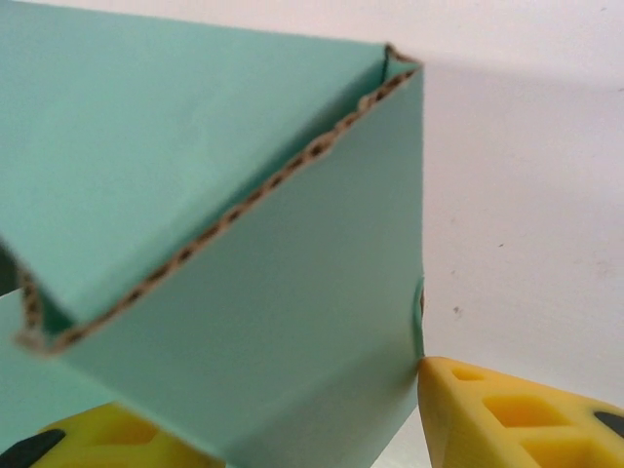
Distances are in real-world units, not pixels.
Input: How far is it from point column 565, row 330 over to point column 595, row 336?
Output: 1.2 centimeters.
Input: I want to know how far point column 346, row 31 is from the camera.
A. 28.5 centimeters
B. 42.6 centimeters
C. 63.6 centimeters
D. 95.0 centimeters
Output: A. 28.5 centimeters
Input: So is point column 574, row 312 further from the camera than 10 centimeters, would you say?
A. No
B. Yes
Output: B. Yes
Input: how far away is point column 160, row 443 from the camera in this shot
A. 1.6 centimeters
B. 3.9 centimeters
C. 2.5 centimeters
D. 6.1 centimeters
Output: D. 6.1 centimeters
